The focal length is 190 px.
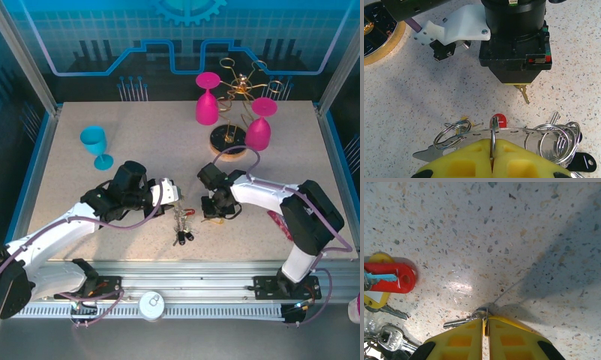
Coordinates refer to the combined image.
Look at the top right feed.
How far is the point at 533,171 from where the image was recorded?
0.069 m

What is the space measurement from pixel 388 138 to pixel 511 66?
23.6cm

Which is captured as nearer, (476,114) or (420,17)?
(476,114)

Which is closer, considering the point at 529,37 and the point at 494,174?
the point at 494,174

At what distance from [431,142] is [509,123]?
0.380ft

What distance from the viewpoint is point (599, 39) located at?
271 millimetres

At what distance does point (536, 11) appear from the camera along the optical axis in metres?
0.154

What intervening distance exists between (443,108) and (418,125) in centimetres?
4.7

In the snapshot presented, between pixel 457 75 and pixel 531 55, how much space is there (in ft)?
0.563

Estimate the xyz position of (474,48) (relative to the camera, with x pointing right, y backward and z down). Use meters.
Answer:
(-0.015, -0.327, -0.070)

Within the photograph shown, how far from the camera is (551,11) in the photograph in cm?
31.4

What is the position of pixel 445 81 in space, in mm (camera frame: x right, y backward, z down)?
(-60, -316, -12)

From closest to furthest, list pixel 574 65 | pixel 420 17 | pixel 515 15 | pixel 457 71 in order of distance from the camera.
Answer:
pixel 515 15 → pixel 574 65 → pixel 457 71 → pixel 420 17

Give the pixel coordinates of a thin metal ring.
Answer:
(493, 130)

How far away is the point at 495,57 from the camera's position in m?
0.171

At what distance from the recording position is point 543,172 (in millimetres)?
64

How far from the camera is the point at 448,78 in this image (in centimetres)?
31.7

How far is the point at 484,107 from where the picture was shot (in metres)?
0.280
